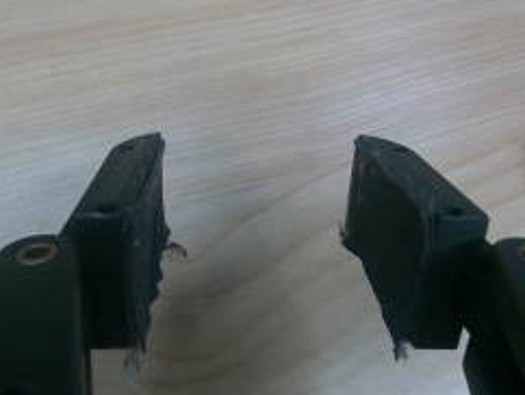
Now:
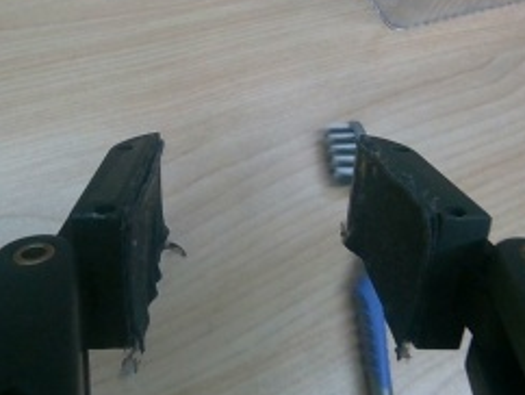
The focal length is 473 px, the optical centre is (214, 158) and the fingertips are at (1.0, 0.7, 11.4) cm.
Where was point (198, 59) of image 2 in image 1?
[351, 32]
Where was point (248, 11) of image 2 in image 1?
out of view
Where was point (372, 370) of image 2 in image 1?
out of view
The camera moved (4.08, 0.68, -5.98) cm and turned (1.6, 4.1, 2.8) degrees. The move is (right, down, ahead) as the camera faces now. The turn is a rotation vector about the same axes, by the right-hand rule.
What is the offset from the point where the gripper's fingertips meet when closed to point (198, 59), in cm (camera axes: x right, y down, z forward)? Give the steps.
Match in image 1: (351, 32)
Lens distortion: small
With the camera's turn undone = (351, 32) rotated by (-1.6, -4.1, -2.8) degrees = (308, 43)
Disparity in x = 308 − 198 = 110 px
Pixels from centre = 308 − 214 = 94 px
Depth = (focal length × move right − pixels from centre × move ahead) / disparity = (473 × 4.08 − 94 × (-5.98)) / 110 = (1929.84 − (-562.12)) / 110 = 2491.96 / 110 = 22.7 cm
Right of the camera = (x − centre x) × depth / focal length = (198 − 214) × 22.7 / 473 = -0.8 cm
Down from the camera = (y − centre y) × depth / focal length = (59 − 158) × 22.7 / 473 = -4.8 cm
Offset = (right, down, depth) − fingertips = (-0.8, -4.8, 22.7) − (1.0, 0.7, 11.4) = (-1.8, -5.5, 11.3) cm
Between the fingers? no
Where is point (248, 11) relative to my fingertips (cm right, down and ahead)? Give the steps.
Match in image 1: out of view, so can't triangulate
Estimated depth ≈ 23.9 cm
Right of the camera = (x − centre x) × depth / focal length = (248 − 214) × 23.9 / 473 = 1.7 cm
Down from the camera = (y − centre y) × depth / focal length = (11 − 158) × 23.9 / 473 = -7.4 cm
Offset = (right, down, depth) − fingertips = (1.7, -7.4, 23.9) − (1.0, 0.7, 11.4) = (0.7, -8.1, 12.5) cm
Between the fingers? no
